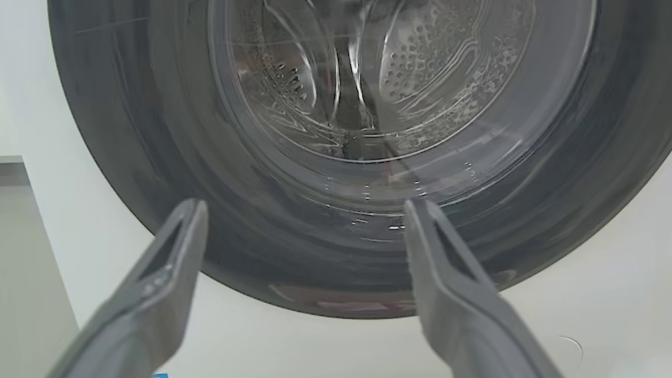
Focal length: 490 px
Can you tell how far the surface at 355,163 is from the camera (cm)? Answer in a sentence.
The surface at 355,163 appears at a camera distance of 44.2 cm.
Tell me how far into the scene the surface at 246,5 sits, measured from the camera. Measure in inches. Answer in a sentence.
From the viewpoint of this photo, the surface at 246,5 is 14.1 in away.
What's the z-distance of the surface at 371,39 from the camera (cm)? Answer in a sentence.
The surface at 371,39 is at a depth of 40.8 cm.
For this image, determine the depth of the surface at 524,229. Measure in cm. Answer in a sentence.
Seen from the camera, the surface at 524,229 lies at a depth of 46.2 cm.
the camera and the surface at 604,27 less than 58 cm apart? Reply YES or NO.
YES
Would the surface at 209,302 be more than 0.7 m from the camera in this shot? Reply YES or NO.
NO
